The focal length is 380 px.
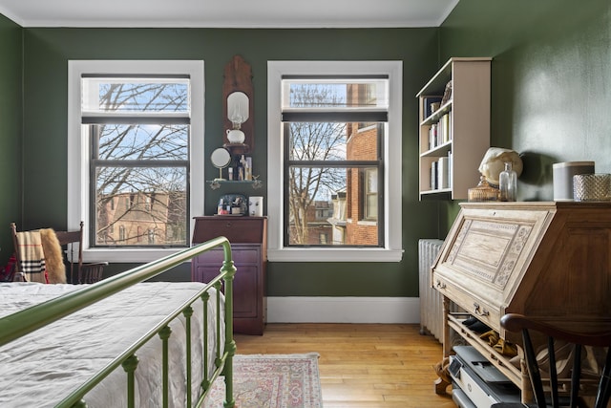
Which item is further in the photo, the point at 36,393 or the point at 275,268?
the point at 275,268

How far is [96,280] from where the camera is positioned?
327 cm

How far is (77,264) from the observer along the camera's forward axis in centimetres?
360

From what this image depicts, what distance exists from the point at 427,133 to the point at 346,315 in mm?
1827

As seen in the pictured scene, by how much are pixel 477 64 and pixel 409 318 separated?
89.8 inches

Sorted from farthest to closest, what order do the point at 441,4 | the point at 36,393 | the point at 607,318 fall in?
1. the point at 441,4
2. the point at 607,318
3. the point at 36,393

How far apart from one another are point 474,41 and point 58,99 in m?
3.67

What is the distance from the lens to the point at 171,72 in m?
3.57

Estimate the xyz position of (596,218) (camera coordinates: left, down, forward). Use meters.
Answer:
(-1.05, 0.05, 1.38)

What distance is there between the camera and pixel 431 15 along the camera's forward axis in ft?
11.3

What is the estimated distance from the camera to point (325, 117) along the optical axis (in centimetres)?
361

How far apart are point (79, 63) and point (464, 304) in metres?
3.81

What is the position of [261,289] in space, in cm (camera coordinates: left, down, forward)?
(38, 73, 324)

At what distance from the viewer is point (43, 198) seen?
358 cm

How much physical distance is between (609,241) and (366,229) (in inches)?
94.9

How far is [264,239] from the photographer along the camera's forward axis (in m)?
3.45

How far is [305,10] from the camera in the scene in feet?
10.9

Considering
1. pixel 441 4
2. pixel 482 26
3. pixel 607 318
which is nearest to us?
pixel 607 318

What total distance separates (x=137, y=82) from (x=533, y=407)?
151 inches

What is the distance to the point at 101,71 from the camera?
11.7 feet

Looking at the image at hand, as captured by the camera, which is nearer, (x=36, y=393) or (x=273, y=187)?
(x=36, y=393)

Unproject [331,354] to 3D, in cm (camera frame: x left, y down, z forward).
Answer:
(-20, 114, 287)
